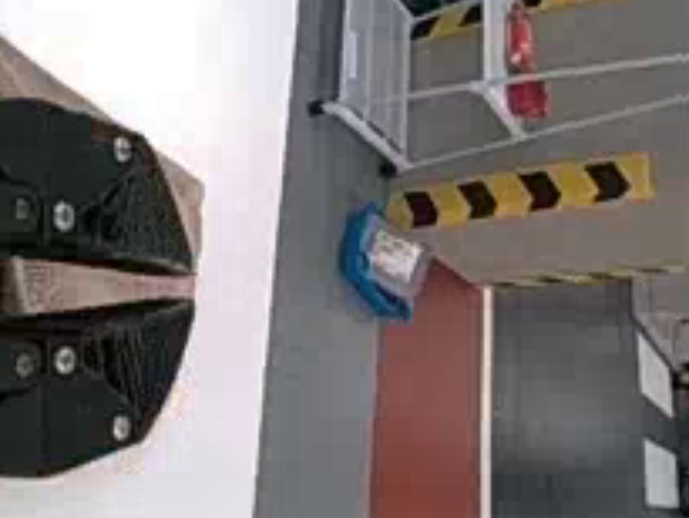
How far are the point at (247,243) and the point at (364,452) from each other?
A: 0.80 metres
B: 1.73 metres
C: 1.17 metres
B
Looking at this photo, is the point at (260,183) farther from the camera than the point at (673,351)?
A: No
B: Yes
A
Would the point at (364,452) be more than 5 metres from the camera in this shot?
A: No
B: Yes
A
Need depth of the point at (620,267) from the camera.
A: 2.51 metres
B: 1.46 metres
A
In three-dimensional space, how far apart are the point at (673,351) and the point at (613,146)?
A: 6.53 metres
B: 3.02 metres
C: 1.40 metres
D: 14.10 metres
A
